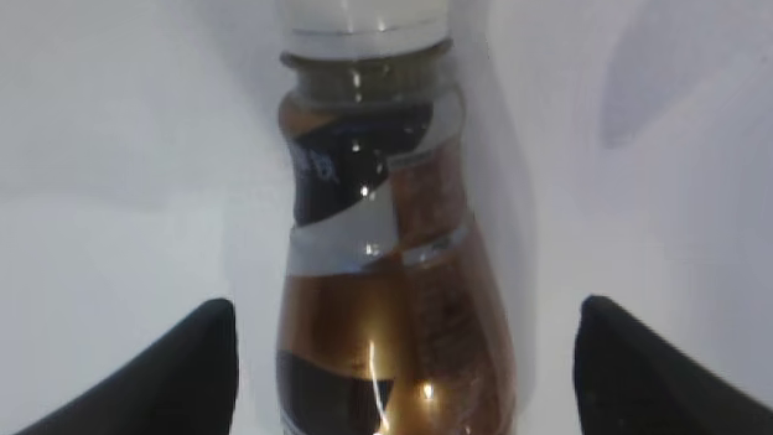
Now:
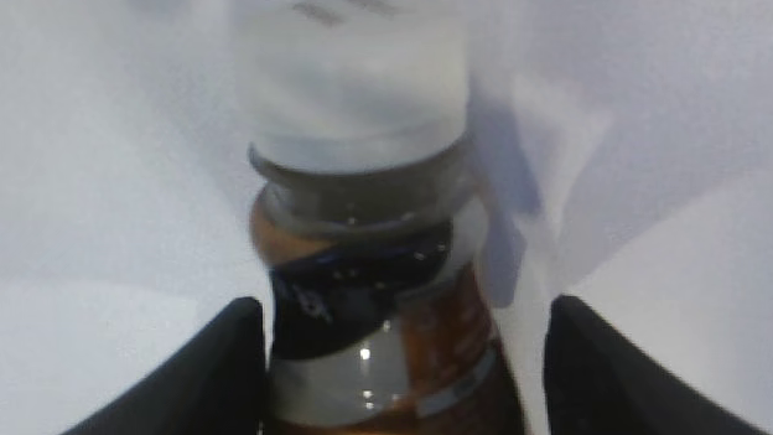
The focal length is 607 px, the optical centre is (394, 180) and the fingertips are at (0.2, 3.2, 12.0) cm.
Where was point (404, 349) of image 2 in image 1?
[394, 207]
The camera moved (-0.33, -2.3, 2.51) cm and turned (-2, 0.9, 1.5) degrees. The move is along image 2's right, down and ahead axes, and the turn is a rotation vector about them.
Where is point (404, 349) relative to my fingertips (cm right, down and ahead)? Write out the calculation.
Match in image 1: (394, 207)
Lens distortion: small
Corrected for the turn = (394, 207) rotated by (2, -0.9, -1.5) degrees = (385, 186)
Shift in y = 186 - 349 = -163 px
Pixels from centre = 186 - 180 = 6 px
Depth = (focal length × move down - pixels from centre × move ahead) / shift = (607 × (-2.3) - 6 × 2.51) / (-163) = (-1396.1 - 15.06) / (-163) = -1411.16 / (-163) = 8.7 cm
Right of the camera = (x - centre x) × depth / focal length = (404 - 394) × 8.7 / 607 = 0.1 cm
Down from the camera = (y - centre y) × depth / focal length = (349 - 180) × 8.7 / 607 = 2.4 cm
From the fingertips = (right, down, depth) - fingertips = (0.1, 2.4, 8.7) - (0.2, 3.2, 12.0) = (-0.1, -0.8, -3.3) cm
Between the fingers? no
